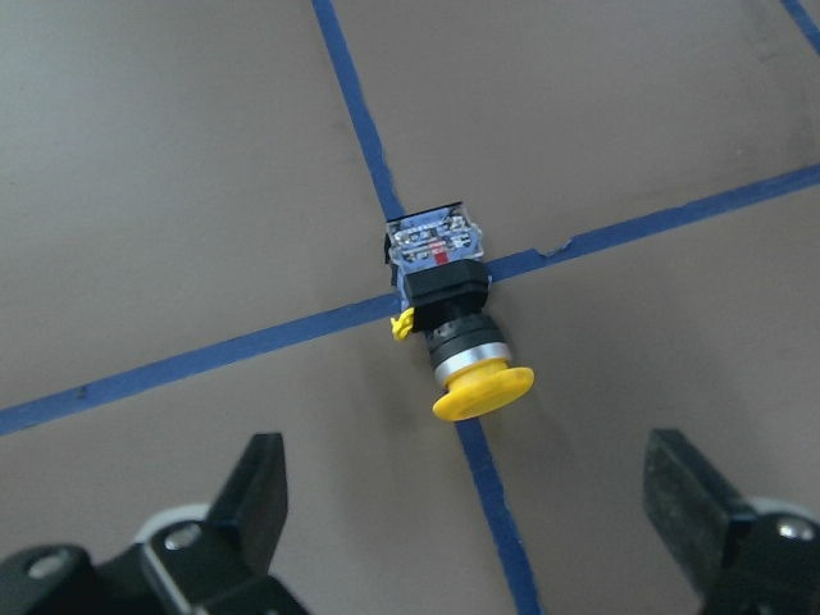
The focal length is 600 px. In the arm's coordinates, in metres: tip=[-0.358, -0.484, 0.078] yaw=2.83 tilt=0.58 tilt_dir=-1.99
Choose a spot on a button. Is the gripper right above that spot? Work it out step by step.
Button: pixel (449, 327)
Where the gripper would land: (443, 477)
Error right in the picture ≈ 0.001 m
Error up in the picture ≈ 0.050 m
Picture right, in the arm's axes = (cos(yaw), sin(yaw)) = (cos(2.83), sin(2.83)) = (-0.952, 0.307)
Picture up, in the arm's axes = (-sin(yaw), cos(yaw)) = (-0.307, -0.952)
Move = error right * picture right + error up * picture up = 0.001 * (-0.952, 0.307) + 0.050 * (-0.307, -0.952) = (-0.016, -0.047) m
Target = tip + move = (-0.358, -0.484) + (-0.016, -0.047) = (-0.374, -0.531) m
Length of the move = sqrt((-0.016)^2 + (-0.047)^2) = 0.050 m
Lined up (within 0.02 m)? 0.050 >= 0.02, so no
